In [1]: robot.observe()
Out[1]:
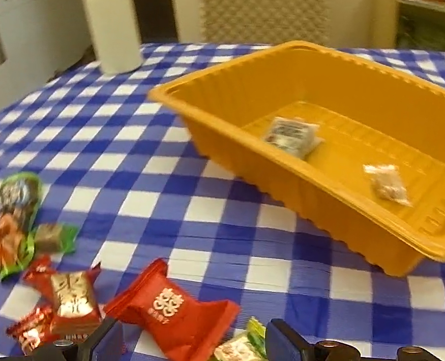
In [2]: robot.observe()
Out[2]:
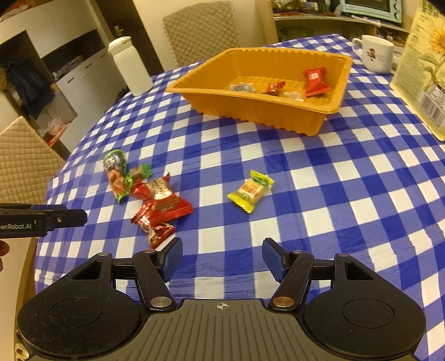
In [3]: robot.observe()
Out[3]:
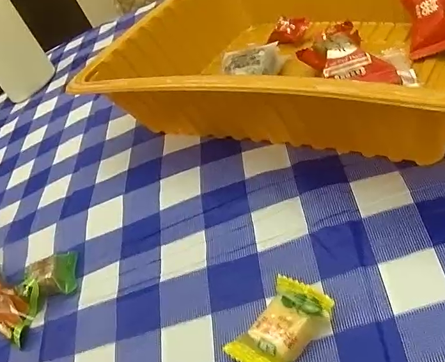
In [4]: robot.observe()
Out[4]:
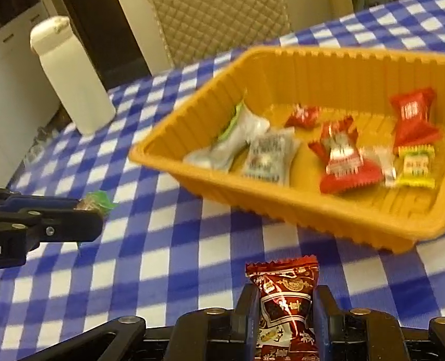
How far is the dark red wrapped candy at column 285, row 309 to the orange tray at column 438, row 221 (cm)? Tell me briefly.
They're about 11.0 cm apart.
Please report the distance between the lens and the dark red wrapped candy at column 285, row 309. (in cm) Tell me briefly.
13.2 cm, roughly.
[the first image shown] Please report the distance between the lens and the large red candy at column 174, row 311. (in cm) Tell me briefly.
That's 19.7 cm.
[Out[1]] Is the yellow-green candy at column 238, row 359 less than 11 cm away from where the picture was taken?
no
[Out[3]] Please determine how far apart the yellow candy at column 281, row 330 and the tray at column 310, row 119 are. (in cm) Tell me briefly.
About 11.5 cm.
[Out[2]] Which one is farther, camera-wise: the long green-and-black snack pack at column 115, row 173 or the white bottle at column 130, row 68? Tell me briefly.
The white bottle is the farther one.
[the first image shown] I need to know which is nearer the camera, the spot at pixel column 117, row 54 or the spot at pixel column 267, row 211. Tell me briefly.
The spot at pixel column 267, row 211.
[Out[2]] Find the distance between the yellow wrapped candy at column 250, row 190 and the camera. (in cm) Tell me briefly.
It's about 22.0 cm away.
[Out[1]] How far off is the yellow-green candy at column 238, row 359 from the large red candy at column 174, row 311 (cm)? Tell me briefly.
4.4 cm
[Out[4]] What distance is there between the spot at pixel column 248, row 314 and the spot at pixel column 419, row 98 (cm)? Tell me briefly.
Around 30.4 cm, point to point.
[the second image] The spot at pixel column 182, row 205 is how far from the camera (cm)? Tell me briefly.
Roughly 23.2 cm from the viewpoint.
